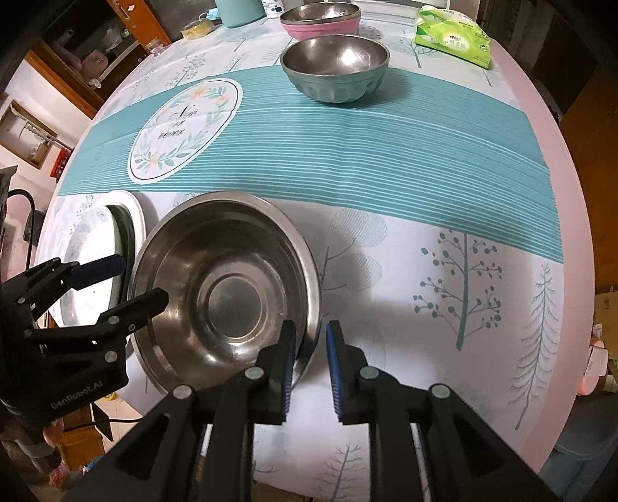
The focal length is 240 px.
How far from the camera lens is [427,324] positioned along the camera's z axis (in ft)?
0.51

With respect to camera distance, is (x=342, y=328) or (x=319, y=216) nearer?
(x=342, y=328)

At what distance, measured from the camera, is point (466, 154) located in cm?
17.6

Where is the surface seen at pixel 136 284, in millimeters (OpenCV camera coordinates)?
(-135, 14, 148)

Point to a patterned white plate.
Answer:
(89, 238)

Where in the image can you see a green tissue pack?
(452, 37)

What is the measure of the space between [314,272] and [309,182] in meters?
0.10

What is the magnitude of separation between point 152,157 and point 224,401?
12.76 inches

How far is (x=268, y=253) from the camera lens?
16.7cm

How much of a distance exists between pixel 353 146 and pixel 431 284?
5.45 inches

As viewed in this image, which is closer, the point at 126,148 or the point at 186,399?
the point at 186,399

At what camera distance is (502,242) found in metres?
0.15

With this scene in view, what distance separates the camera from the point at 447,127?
0.607ft

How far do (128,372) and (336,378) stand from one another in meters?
0.25

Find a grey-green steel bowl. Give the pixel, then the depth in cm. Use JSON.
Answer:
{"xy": [333, 67], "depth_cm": 19.1}

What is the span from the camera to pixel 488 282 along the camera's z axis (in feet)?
0.49

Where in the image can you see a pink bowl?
(321, 16)

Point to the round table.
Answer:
[572,270]

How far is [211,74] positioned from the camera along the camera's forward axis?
10.79 inches

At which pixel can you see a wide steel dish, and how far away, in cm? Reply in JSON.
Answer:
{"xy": [228, 293], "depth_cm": 17.9}

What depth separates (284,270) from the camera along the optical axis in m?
0.16

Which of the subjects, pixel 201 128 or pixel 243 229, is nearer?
pixel 243 229

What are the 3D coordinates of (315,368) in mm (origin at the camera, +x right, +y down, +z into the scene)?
(4, 75, 162)
